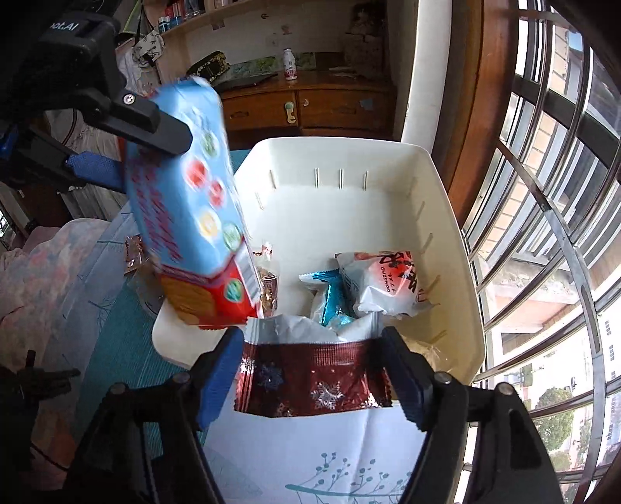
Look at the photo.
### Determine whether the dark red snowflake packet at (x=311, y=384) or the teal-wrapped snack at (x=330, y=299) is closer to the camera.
the dark red snowflake packet

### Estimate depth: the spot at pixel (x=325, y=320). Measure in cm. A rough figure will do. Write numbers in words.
twenty-one centimetres

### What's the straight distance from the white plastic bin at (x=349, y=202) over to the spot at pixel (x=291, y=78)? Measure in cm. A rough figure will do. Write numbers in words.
seventy-six centimetres

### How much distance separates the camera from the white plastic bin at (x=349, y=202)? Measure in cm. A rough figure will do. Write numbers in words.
thirty-four centimetres

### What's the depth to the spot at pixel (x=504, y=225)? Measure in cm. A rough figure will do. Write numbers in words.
sixty-two centimetres

